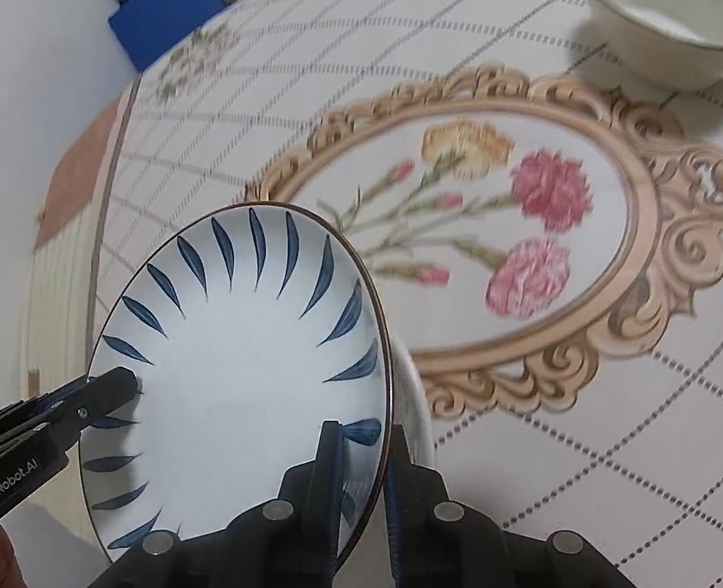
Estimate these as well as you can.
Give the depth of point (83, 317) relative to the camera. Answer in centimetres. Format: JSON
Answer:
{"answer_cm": 39.8}
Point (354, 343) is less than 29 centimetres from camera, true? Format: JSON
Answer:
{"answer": true}
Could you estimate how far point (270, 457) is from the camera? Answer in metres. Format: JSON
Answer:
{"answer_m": 0.130}
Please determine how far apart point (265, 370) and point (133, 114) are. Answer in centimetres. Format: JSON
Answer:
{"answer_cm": 51.7}
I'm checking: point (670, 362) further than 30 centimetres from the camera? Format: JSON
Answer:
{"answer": false}
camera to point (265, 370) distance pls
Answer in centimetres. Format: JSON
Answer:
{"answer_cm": 13.8}
